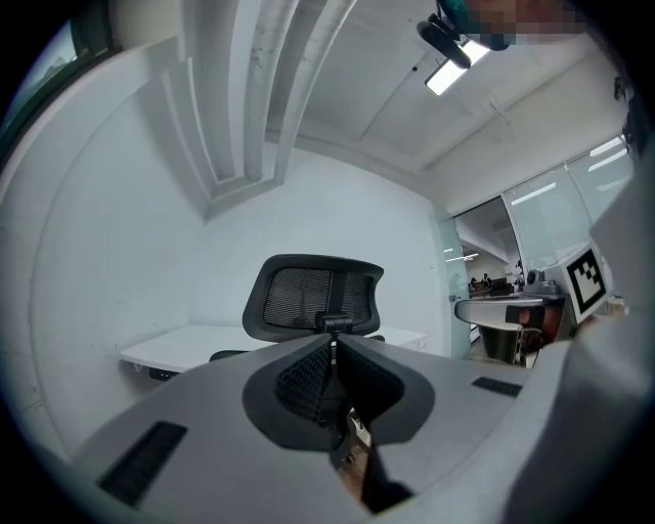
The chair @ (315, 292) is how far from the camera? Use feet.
1.0 ft

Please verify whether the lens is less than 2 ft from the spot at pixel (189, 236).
no

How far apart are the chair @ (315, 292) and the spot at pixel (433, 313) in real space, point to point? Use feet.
6.2 ft

